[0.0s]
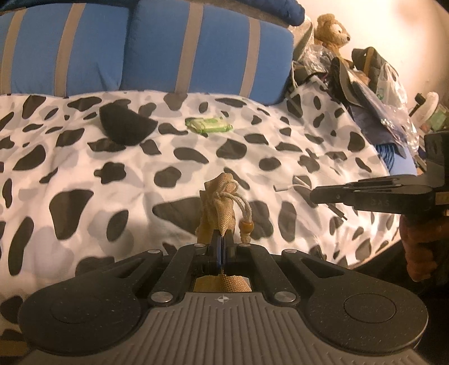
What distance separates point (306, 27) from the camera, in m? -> 0.69
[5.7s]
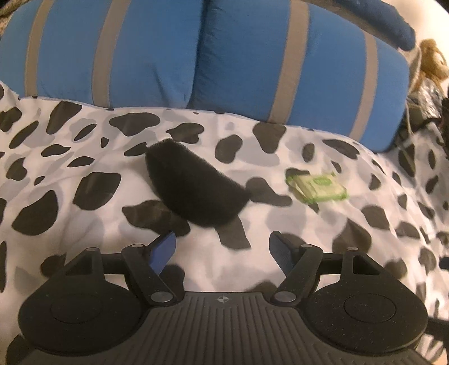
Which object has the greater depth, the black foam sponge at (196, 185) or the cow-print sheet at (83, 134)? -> cow-print sheet
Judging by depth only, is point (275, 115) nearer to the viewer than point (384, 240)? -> no
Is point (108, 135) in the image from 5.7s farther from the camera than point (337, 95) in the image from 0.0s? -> no
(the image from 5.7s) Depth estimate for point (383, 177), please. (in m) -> 0.36
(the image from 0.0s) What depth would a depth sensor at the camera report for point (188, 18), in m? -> 0.47
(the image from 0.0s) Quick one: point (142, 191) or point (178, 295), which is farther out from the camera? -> point (142, 191)
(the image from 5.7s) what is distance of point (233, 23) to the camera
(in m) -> 0.32
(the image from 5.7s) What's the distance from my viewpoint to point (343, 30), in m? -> 0.32
